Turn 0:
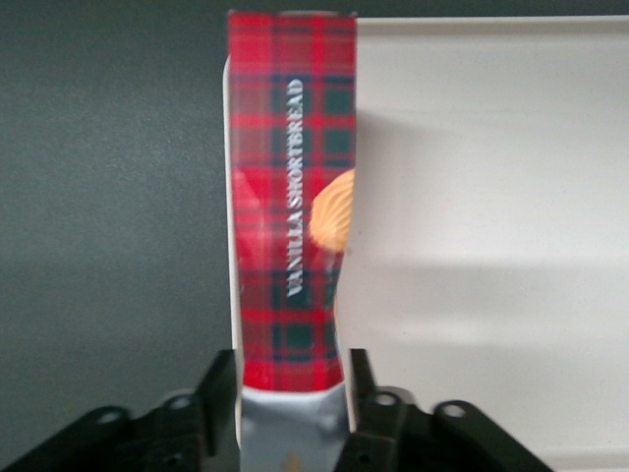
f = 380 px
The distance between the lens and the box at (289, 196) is 110 mm.
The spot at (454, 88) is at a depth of 224 mm.
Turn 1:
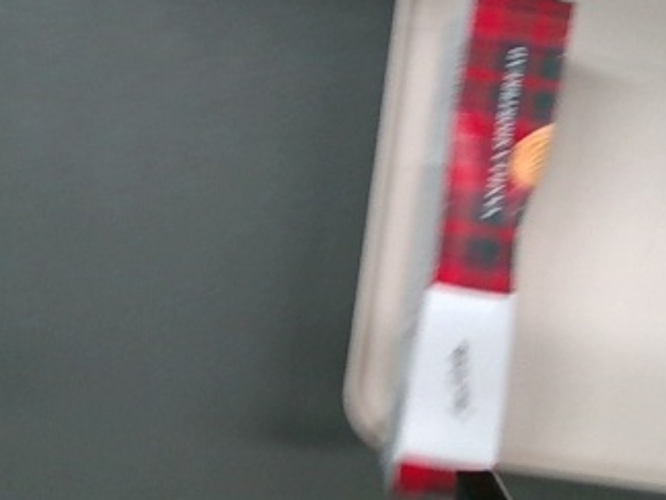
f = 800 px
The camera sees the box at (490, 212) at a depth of 309 mm.
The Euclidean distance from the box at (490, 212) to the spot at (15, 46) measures 271 mm.
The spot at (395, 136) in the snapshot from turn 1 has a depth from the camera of 422 mm.
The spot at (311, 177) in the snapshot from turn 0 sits 110 mm from the camera.
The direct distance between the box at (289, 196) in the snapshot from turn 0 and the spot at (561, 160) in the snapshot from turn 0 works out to 197 mm.
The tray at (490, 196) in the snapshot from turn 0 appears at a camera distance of 227 mm.
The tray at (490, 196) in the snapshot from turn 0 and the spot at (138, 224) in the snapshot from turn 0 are 210 mm apart.
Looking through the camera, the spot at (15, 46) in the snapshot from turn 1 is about 414 mm away.
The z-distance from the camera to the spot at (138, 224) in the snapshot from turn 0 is 224 mm.
